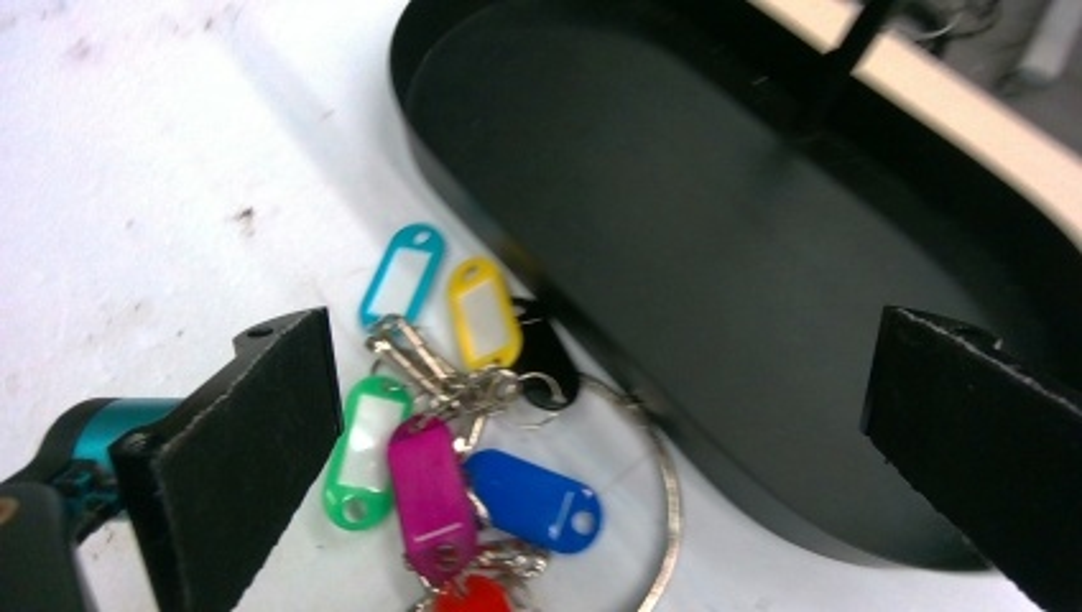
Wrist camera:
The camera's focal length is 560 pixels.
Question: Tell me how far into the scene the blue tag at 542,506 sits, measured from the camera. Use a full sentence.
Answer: The distance between the lens and the blue tag at 542,506 is 17.0 cm.

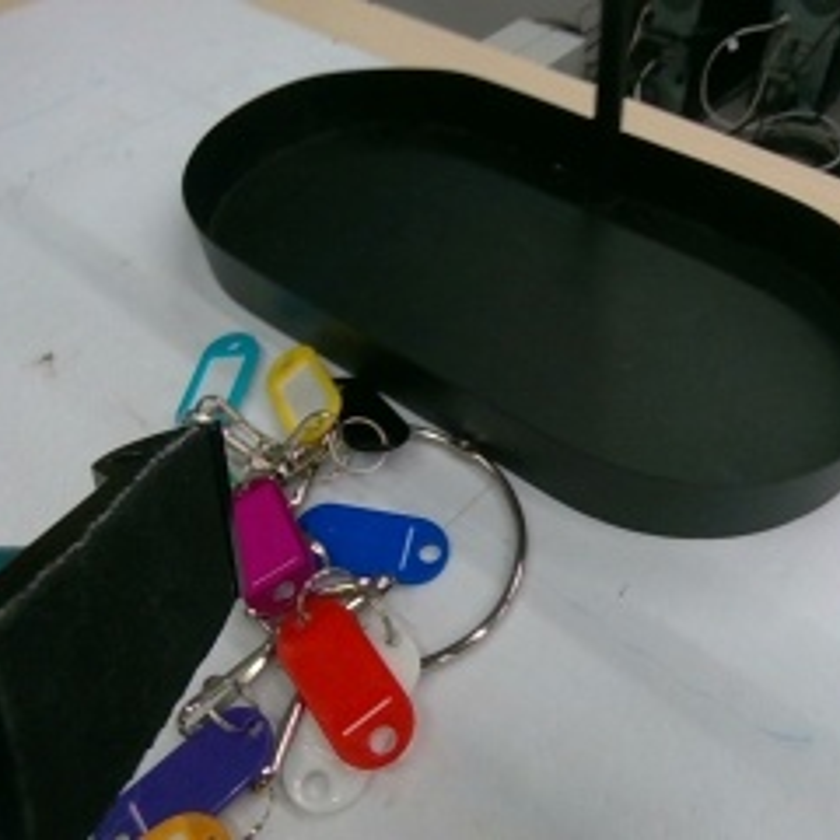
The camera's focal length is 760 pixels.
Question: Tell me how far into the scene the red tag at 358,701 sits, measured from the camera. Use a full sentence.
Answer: The distance between the lens and the red tag at 358,701 is 18.8 cm.

